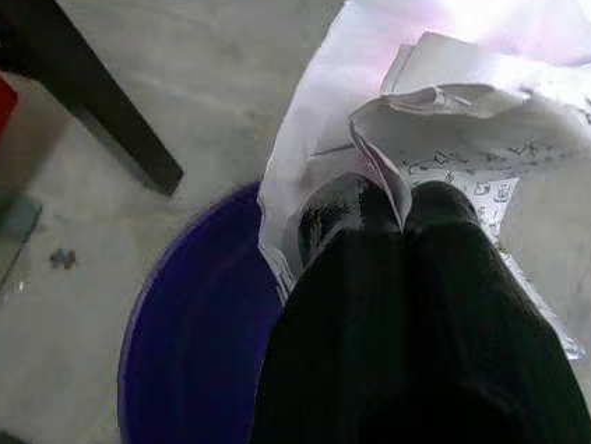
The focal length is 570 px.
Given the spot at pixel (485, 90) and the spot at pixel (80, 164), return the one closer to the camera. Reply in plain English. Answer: The spot at pixel (485, 90) sits closer.
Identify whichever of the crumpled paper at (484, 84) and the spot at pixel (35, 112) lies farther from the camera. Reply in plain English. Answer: The spot at pixel (35, 112) is the more distant one.
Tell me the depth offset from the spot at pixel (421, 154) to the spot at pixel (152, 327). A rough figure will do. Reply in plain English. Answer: 0.30 metres farther.
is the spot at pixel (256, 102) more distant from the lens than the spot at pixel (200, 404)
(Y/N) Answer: Y.
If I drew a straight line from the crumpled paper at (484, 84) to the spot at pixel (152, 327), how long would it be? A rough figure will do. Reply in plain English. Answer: Roughly 0.35 metres.
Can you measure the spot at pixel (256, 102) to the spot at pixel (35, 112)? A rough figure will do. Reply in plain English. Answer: I get 0.30 metres.
